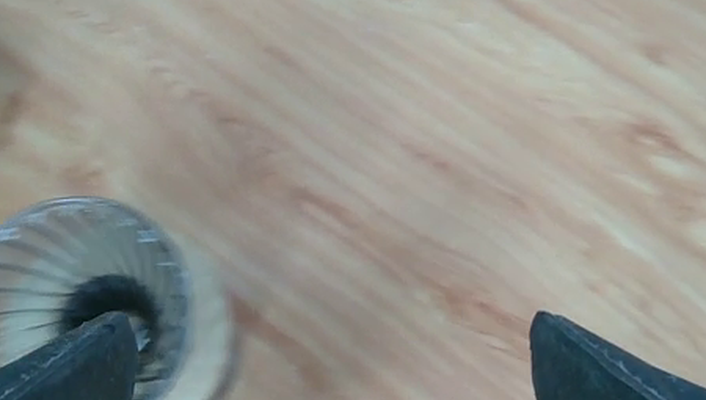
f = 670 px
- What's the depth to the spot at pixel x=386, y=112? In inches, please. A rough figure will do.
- 21in
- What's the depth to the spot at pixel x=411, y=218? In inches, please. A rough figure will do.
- 20in
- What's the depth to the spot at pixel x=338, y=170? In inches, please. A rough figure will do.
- 20in
